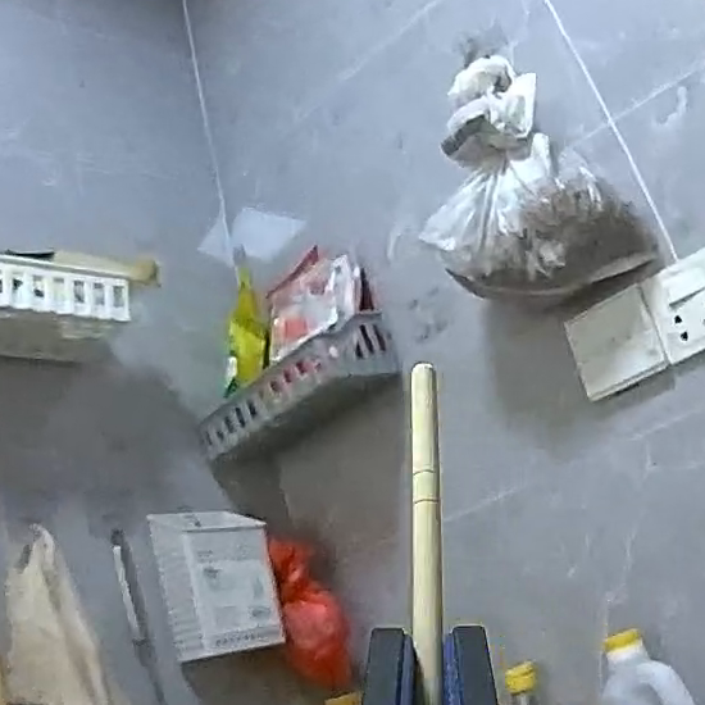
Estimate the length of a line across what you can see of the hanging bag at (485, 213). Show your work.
Real span ~ 15.4 cm
Opposite edges: (435, 251), (565, 153)
Span in pixels = sqrt((565 - 435)**2 + (251 - 153)**2) = 163 px
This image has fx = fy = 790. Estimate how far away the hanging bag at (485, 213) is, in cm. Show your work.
Depth = focal length * real span / span in pixels = 790 * 15.4 / 163 = 74.6 cm
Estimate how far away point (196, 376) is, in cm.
99.2
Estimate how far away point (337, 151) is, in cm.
97.6
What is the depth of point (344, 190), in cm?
96.3
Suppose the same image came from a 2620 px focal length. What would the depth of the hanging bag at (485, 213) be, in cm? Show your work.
Depth = focal length * real span / span in pixels = 2620 * 15.4 / 163 = 247.5 cm
